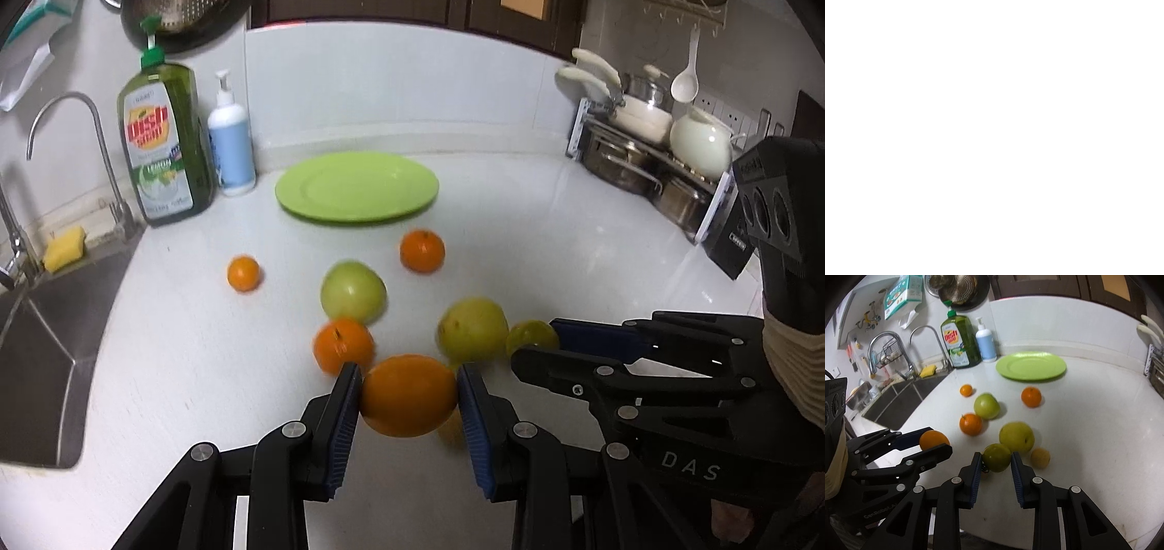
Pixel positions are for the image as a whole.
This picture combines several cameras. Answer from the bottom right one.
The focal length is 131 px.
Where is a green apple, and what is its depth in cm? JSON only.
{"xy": [986, 406], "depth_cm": 23.1}
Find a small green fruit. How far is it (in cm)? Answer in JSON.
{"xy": [996, 457], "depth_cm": 11.4}
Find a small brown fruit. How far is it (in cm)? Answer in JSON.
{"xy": [1039, 457], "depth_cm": 16.1}
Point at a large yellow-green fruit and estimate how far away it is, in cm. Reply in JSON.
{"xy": [1016, 436], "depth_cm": 16.6}
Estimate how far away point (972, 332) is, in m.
0.41
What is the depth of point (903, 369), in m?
0.75
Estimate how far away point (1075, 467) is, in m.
0.16
